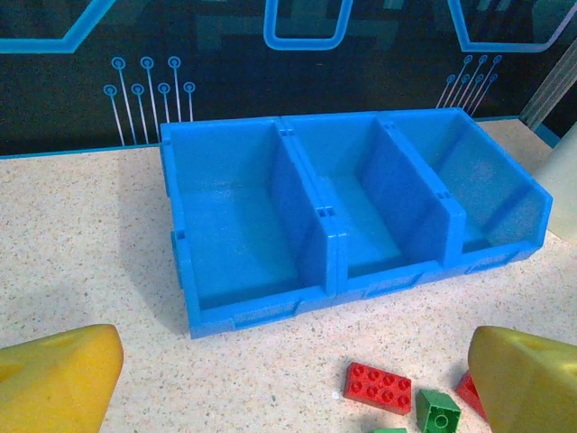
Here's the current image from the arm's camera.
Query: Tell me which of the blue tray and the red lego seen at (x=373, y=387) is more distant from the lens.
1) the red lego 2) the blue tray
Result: 2)
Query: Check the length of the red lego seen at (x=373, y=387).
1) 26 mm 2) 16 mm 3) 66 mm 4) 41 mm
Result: 3)
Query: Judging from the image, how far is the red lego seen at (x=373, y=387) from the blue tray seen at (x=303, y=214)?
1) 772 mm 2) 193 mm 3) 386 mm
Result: 2)
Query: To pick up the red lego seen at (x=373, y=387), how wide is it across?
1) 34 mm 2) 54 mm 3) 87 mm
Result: 1)
